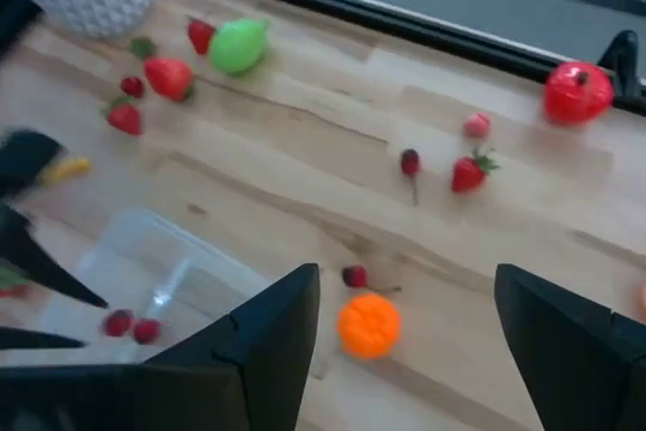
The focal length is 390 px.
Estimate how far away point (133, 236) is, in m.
0.40
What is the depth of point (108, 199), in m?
0.42
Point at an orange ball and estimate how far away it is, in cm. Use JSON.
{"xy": [367, 323], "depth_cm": 31.3}
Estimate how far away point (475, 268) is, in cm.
35.4
